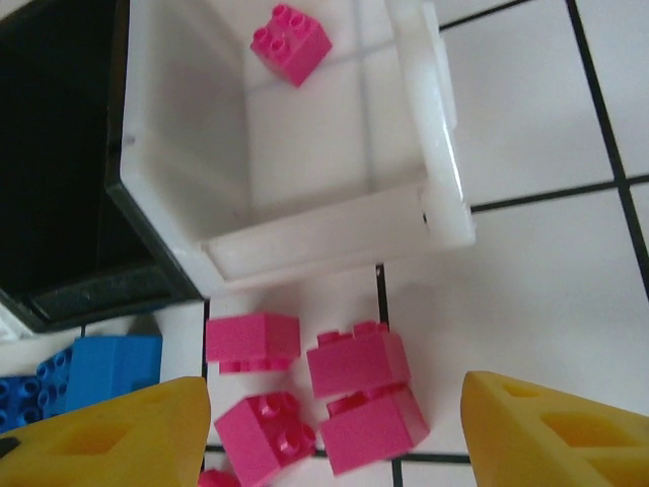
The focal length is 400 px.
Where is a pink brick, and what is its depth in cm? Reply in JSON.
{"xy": [291, 45], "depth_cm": 21.3}
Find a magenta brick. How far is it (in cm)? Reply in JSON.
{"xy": [262, 431], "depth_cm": 15.7}
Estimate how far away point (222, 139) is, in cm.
20.7
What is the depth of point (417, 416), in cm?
15.5
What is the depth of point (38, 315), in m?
0.213
